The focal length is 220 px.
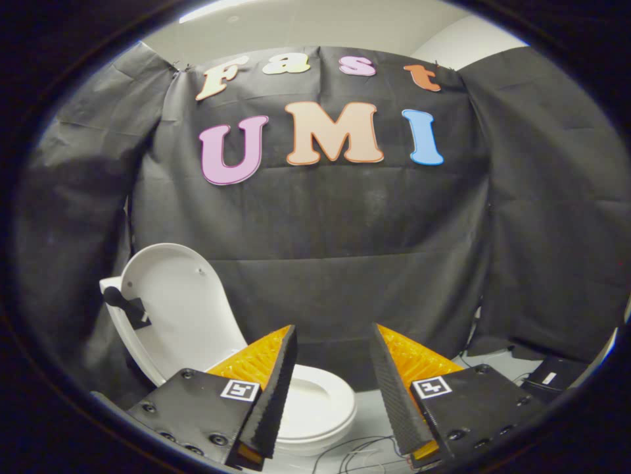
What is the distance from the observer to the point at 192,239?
780 millimetres

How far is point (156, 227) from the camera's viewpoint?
2.501 ft

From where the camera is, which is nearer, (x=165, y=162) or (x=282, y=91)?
(x=282, y=91)

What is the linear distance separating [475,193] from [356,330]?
84.2 cm

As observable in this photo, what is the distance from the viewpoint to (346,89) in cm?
66.0

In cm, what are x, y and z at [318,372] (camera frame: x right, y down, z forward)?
(-0.2, 37.6, 42.4)

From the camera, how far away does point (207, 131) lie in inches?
28.74

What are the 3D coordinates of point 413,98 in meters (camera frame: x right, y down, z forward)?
(0.395, -0.691, 0.663)

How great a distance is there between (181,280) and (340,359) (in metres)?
0.71

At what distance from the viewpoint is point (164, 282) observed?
17.17 inches

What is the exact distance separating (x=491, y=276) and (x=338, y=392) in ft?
2.84

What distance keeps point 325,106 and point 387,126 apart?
25.0 centimetres

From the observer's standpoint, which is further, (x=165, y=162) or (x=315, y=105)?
(x=165, y=162)

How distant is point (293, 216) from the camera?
30.03 inches

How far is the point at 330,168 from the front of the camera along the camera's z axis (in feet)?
2.35

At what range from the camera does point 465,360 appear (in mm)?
654

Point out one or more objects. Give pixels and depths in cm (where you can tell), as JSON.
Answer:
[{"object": "pale floor", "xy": [371, 405], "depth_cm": 59.8}, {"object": "dark fitting", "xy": [124, 303]}, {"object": "black cloth wall", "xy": [331, 249], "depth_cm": 76.5}, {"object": "dark box", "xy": [551, 376]}]
